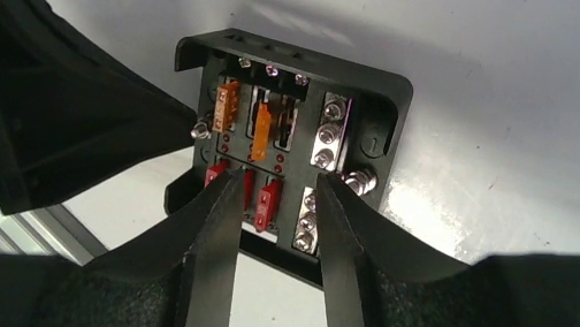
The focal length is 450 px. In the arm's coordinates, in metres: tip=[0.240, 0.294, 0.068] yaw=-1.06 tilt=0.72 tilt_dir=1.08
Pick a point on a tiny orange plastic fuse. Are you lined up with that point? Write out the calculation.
Tiny orange plastic fuse: at (265, 116)
Going straight down, the gripper lands at: (303, 153)
Gap right in the image: about -0.014 m
Gap up in the image: about 0.014 m
Image right, in the arm's axes = (cos(yaw), sin(yaw)) = (cos(-1.06), sin(-1.06)) = (0.489, -0.872)
Image up, in the arm's axes = (-sin(yaw), cos(yaw)) = (0.872, 0.489)
Move = gap right * image right + gap up * image up = -0.014 * (0.489, -0.872) + 0.014 * (0.872, 0.489) = (0.005, 0.019) m
New position = tip + move = (0.240, 0.294) + (0.005, 0.019) = (0.245, 0.313) m
Distance to move = sqrt(0.005^2 + 0.019^2) = 0.01965 m
Lined up (within 0.02 m)? 0.01965 < 0.02, so yes
